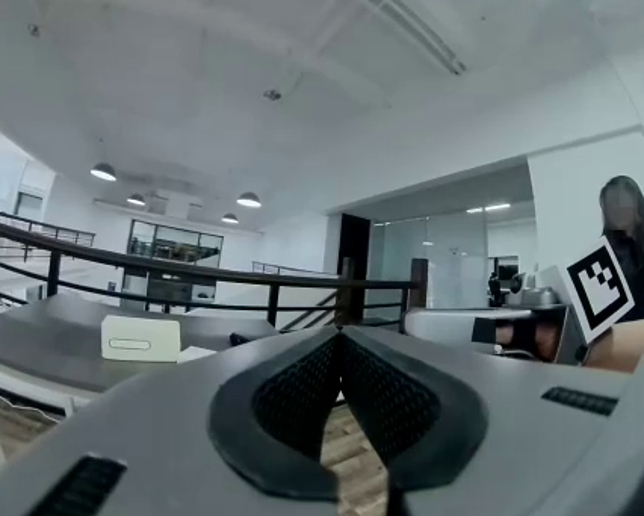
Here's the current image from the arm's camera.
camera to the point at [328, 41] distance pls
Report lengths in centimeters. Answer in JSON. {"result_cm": 195.2}
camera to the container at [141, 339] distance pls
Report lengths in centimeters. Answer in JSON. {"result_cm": 61.8}
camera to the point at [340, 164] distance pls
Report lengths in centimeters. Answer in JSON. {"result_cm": 380.3}
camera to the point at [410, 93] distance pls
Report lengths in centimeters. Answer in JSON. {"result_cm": 249.8}
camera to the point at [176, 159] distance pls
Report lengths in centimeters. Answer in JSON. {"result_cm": 528.8}
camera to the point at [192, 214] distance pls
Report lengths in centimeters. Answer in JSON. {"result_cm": 624.7}
